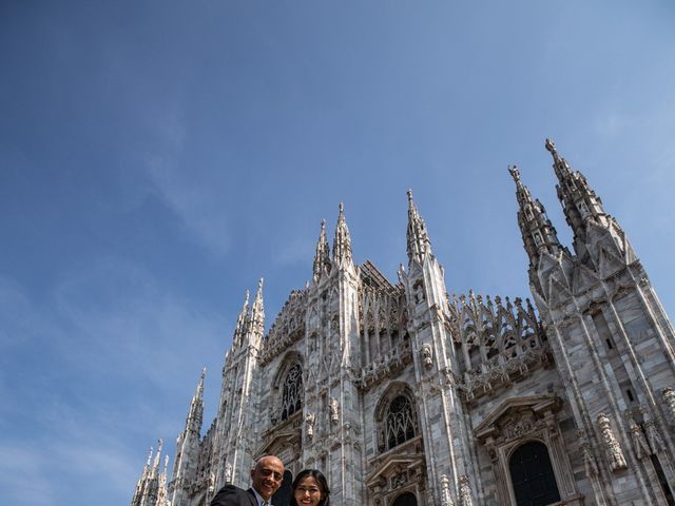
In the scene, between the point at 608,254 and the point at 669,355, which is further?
the point at 608,254

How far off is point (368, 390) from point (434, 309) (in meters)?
4.06

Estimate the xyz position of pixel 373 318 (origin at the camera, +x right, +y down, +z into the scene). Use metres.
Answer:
(1.50, 2.71, 23.78)

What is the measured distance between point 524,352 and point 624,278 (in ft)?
11.7

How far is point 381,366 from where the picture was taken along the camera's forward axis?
21.1m

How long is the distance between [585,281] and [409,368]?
6.96m

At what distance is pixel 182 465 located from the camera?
2808 cm

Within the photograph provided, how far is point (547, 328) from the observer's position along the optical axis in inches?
628

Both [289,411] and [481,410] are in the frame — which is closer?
[481,410]

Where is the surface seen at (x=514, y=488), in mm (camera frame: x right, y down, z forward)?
(4641, 6193, 15172)

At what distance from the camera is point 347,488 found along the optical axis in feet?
59.9

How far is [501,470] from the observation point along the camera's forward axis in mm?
15562

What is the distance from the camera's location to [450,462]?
15.9 meters

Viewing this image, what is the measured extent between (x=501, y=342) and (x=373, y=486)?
612 cm

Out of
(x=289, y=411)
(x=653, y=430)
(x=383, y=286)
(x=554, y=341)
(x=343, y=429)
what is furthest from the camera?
(x=383, y=286)

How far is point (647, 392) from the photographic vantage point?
42.7 feet

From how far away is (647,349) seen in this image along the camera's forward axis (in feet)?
44.7

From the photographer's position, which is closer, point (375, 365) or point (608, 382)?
point (608, 382)

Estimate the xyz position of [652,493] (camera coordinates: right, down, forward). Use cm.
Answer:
(650, 498, 1192)

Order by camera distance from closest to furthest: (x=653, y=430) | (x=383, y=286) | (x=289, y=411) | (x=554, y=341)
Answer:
(x=653, y=430), (x=554, y=341), (x=289, y=411), (x=383, y=286)

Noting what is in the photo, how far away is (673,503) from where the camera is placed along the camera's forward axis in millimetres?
11602

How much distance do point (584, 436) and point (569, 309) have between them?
3621 millimetres

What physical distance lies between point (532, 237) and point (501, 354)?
13.4 ft
